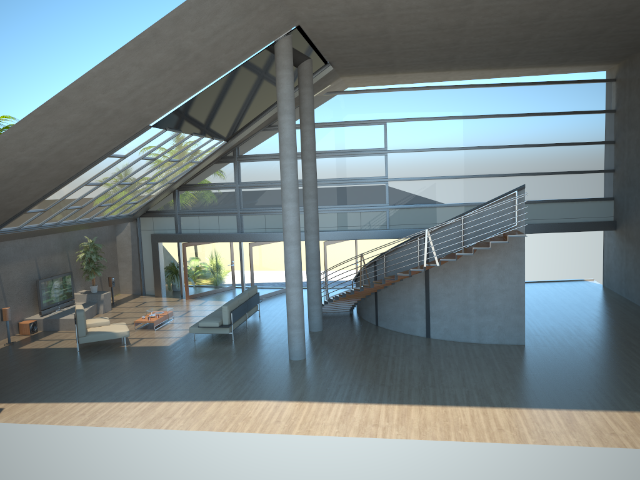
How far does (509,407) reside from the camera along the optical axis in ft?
30.3

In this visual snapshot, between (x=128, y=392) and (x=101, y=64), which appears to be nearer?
(x=101, y=64)

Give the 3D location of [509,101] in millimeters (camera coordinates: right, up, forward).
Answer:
(5978, 4363, 17466)

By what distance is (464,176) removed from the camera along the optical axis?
17615mm

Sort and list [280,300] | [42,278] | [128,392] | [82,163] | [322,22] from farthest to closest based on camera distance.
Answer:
[280,300]
[42,278]
[82,163]
[322,22]
[128,392]

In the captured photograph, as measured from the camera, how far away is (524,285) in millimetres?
12471

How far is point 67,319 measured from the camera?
15.5 m

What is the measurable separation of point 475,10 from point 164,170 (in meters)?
9.58

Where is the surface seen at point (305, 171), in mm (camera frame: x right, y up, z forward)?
(-372, 1734, 14044)

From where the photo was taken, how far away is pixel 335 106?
17.7 meters

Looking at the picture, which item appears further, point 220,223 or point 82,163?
point 220,223

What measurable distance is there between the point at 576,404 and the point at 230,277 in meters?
13.8

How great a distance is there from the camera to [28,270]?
626 inches

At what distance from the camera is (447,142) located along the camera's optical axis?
17.6 m

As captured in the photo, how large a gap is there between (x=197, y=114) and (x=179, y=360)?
5728mm

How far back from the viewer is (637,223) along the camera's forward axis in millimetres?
15841

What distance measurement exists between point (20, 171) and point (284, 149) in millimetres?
5167

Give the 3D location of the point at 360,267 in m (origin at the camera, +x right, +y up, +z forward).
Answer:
(0.96, -0.65, 13.03)

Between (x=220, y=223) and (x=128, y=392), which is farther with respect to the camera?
(x=220, y=223)

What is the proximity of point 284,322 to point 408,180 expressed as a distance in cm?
606

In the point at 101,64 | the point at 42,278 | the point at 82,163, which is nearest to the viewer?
the point at 101,64

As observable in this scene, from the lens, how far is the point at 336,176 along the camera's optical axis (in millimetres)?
17953

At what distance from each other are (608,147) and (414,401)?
40.4 feet
